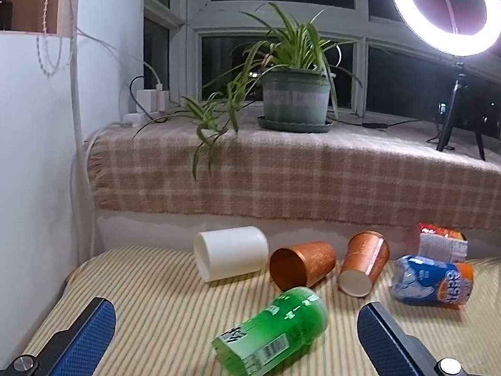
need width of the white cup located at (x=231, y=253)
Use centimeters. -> 7.3 cm.
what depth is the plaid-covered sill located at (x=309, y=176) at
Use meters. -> 0.455 m.
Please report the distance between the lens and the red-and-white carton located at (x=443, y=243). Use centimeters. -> 38.9 cm.
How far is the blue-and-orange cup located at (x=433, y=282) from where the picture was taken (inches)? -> 13.3 in.
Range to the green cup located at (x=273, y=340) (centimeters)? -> 26.7 cm.
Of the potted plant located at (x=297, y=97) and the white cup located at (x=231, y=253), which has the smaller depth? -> The white cup.
